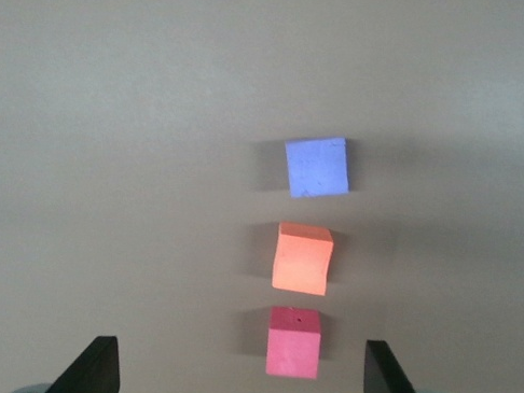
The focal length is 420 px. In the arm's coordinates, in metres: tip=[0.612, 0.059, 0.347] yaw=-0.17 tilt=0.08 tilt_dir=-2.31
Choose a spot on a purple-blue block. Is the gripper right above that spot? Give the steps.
Purple-blue block: at (316, 163)
Going straight down, the gripper lands at: (273, 211)
Offset right in the picture ≈ 0.049 m
Offset up in the picture ≈ 0.062 m
Picture right, in the arm's axes = (cos(yaw), sin(yaw)) = (cos(-0.17), sin(-0.17)) = (0.986, -0.169)
Picture up, in the arm's axes = (-sin(yaw), cos(yaw)) = (0.169, 0.986)
Move = offset right × picture right + offset up × picture up = 0.049 × (0.986, -0.169) + 0.062 × (0.169, 0.986) = (0.059, 0.053) m
Goal = tip + move = (0.612, 0.059) + (0.059, 0.053) = (0.671, 0.112) m
Distance to move = √(0.059² + 0.053²) = 0.079 m
Lined up (within 0.02 m)? 0.079 ≥ 0.02, so no
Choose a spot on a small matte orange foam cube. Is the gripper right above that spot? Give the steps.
Small matte orange foam cube: at (304, 244)
Going straight down, the gripper lands at: (273, 211)
Offset right in the picture ≈ 0.036 m
Offset up in the picture ≈ -0.028 m
Picture right, in the arm's axes = (cos(yaw), sin(yaw)) = (cos(-0.17), sin(-0.17)) = (0.986, -0.169)
Picture up, in the arm's axes = (-sin(yaw), cos(yaw)) = (0.169, 0.986)
Move = offset right × picture right + offset up × picture up = 0.036 × (0.986, -0.169) + (-0.028) × (0.169, 0.986) = (0.031, -0.034) m
Goal = tip + move = (0.612, 0.059) + (0.031, -0.034) = (0.643, 0.025) m
Distance to move = √(0.031² + (-0.034)²) = 0.046 m
Lined up (within 0.02 m)? 0.046 ≥ 0.02, so no
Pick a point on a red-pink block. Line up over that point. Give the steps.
Red-pink block: at (294, 327)
Going straight down, the gripper lands at: (273, 211)
Offset right in the picture ≈ 0.025 m
Offset up in the picture ≈ -0.132 m
Picture right, in the arm's axes = (cos(yaw), sin(yaw)) = (cos(-0.17), sin(-0.17)) = (0.986, -0.169)
Picture up, in the arm's axes = (-sin(yaw), cos(yaw)) = (0.169, 0.986)
Move = offset right × picture right + offset up × picture up = 0.025 × (0.986, -0.169) + (-0.132) × (0.169, 0.986) = (0.002, -0.134) m
Goal = tip + move = (0.612, 0.059) + (0.002, -0.134) = (0.614, -0.075) m
Distance to move = √(0.002² + (-0.134)²) = 0.134 m
Lined up to begin with (within 0.02 m)? 0.134 ≥ 0.02, so no
